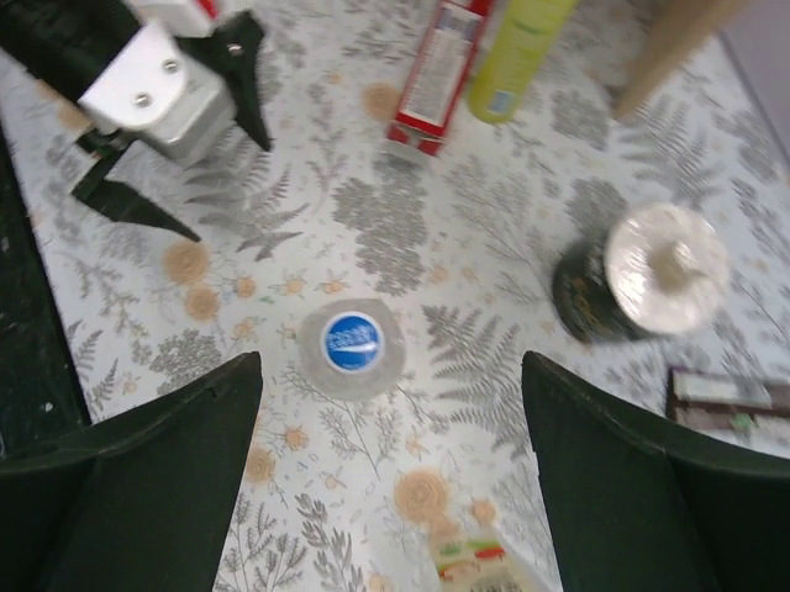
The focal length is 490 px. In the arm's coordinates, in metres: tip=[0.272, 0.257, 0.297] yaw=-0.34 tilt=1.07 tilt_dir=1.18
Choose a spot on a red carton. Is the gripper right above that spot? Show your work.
Red carton: pixel (435, 85)
Spot straight below the gripper: (369, 385)
Error right in the image ≈ 0.055 m
Error up in the image ≈ 0.264 m
Image right, in the arm's axes = (cos(yaw), sin(yaw)) = (cos(-0.34), sin(-0.34)) = (0.943, -0.333)
Image up, in the arm's axes = (-sin(yaw), cos(yaw)) = (0.333, 0.943)
Move = error right * image right + error up * image up = 0.055 * (0.943, -0.333) + 0.264 * (0.333, 0.943) = (0.140, 0.231) m
Target = tip + move = (0.272, 0.257) + (0.140, 0.231) = (0.412, 0.488) m
Length of the move = sqrt(0.140^2 + 0.231^2) = 0.270 m
Lined up (within 0.02 m)? 0.270 >= 0.02, so no
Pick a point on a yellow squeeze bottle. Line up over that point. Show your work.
Yellow squeeze bottle: pixel (533, 24)
Spot straight below the gripper: (369, 385)
Error right in the image ≈ 0.112 m
Error up in the image ≈ 0.253 m
Image right, in the arm's axes = (cos(yaw), sin(yaw)) = (cos(-0.34), sin(-0.34)) = (0.943, -0.333)
Image up, in the arm's axes = (-sin(yaw), cos(yaw)) = (0.333, 0.943)
Move = error right * image right + error up * image up = 0.112 * (0.943, -0.333) + 0.253 * (0.333, 0.943) = (0.190, 0.201) m
Target = tip + move = (0.272, 0.257) + (0.190, 0.201) = (0.462, 0.458) m
Length of the move = sqrt(0.190^2 + 0.201^2) = 0.277 m
Already lined up (within 0.02 m)? 0.277 >= 0.02, so no
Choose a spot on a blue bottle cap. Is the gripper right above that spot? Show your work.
Blue bottle cap: pixel (352, 339)
Spot straight below the gripper: (369, 385)
Error right in the image ≈ -0.013 m
Error up in the image ≈ 0.016 m
Image right, in the arm's axes = (cos(yaw), sin(yaw)) = (cos(-0.34), sin(-0.34)) = (0.943, -0.333)
Image up, in the arm's axes = (-sin(yaw), cos(yaw)) = (0.333, 0.943)
Move = error right * image right + error up * image up = -0.013 * (0.943, -0.333) + 0.016 * (0.333, 0.943) = (-0.007, 0.019) m
Target = tip + move = (0.272, 0.257) + (-0.007, 0.019) = (0.265, 0.276) m
Length of the move = sqrt((-0.007)^2 + 0.019^2) = 0.02025 m
Lined up (within 0.02 m)? 0.02025 >= 0.02, so no
